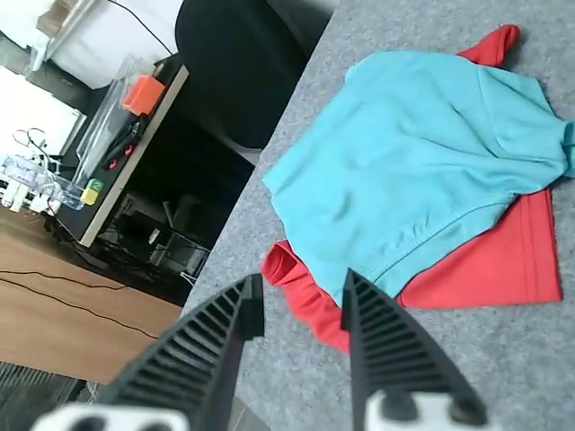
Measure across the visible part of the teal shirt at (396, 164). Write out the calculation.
Actual span ~ 24.0 cm
Edges: (289, 240), (524, 76)
Span in pixels = sqrt((524 - 289)**2 + (240 - 76)**2) = 287 px
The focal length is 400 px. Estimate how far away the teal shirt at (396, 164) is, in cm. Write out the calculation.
Distance from the camera = focal length * actual span / span in pixels = 400 * 24.0 / 287 = 33.4 cm
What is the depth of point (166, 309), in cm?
141.0
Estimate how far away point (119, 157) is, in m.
1.038
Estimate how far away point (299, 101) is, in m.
0.584
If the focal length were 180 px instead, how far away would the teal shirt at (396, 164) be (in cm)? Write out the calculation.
Distance from the camera = focal length * actual span / span in pixels = 180 * 24.0 / 287 = 15.1 cm
